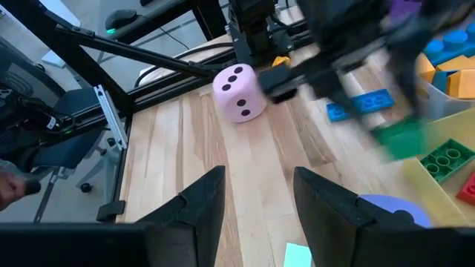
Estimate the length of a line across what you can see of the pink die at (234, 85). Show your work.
True size ≈ 10.2 cm
Edges: (228, 67), (247, 120)
Size in pixels = √((247 - 228)² + (120 - 67)²) = 56 px
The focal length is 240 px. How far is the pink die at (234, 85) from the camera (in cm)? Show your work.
Depth = focal length × true size / size in pixels = 240 × 10.2 / 56 = 43.7 cm
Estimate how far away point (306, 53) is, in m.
0.52
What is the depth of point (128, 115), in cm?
60.7
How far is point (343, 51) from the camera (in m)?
0.21
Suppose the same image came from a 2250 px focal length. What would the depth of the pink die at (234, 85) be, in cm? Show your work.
Depth = focal length × true size / size in pixels = 2250 × 10.2 / 56 = 409.8 cm
